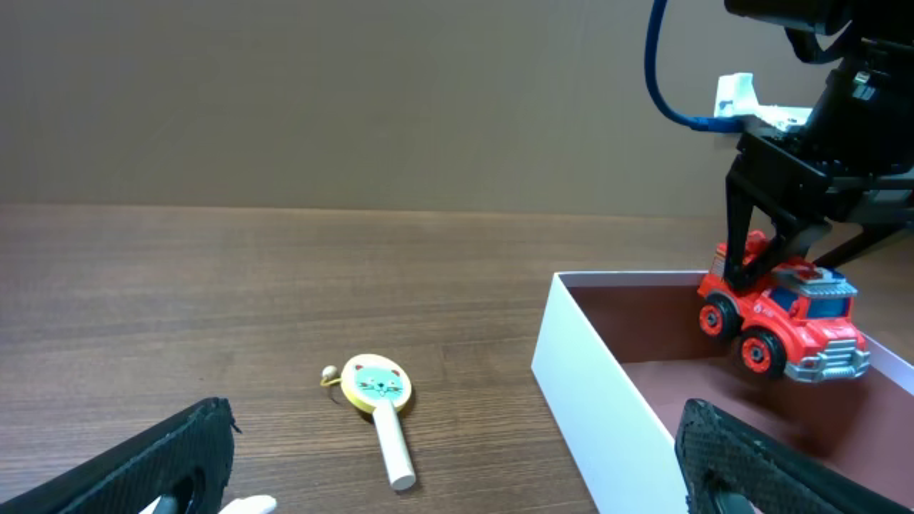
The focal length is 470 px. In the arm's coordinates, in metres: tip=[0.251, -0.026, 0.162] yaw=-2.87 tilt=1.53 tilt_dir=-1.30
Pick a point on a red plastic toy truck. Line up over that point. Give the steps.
Red plastic toy truck: pixel (801, 341)
Where the gripper would land: below the picture
Gap right in the picture ≈ 0.213 m
Gap up in the picture ≈ 0.150 m
Picture right, in the arm's axes = (cos(yaw), sin(yaw)) = (cos(-2.87), sin(-2.87)) = (-0.963, -0.268)
Picture up, in the arm's axes = (-sin(yaw), cos(yaw)) = (0.268, -0.963)
Move = gap right · picture right + gap up · picture up = 0.213 · (-0.963, -0.268) + 0.150 · (0.268, -0.963) = (-0.165, -0.202) m
Target = tip + move = (0.251, -0.026) + (-0.165, -0.202) = (0.086, -0.228) m
Length of the move = √((-0.165)² + (-0.202)²) = 0.261 m
Lined up before moving (within 0.02 m)? 0.261 ≥ 0.02, so no
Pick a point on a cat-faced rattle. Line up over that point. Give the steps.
Cat-faced rattle: pixel (376, 386)
Where the gripper would land: below the picture
Gap right in the picture ≈ -0.040 m
Gap up in the picture ≈ 0.166 m
Picture right, in the arm's axes = (cos(yaw), sin(yaw)) = (cos(-2.87), sin(-2.87)) = (-0.963, -0.268)
Picture up, in the arm's axes = (-sin(yaw), cos(yaw)) = (0.268, -0.963)
Move = gap right · picture right + gap up · picture up = -0.040 · (-0.963, -0.268) + 0.166 · (0.268, -0.963) = (0.083, -0.149) m
Target = tip + move = (0.251, -0.026) + (0.083, -0.149) = (0.334, -0.175) m
Length of the move = √(0.083² + (-0.149)²) = 0.171 m
Lined up before moving (within 0.02 m)? 0.171 ≥ 0.02, so no
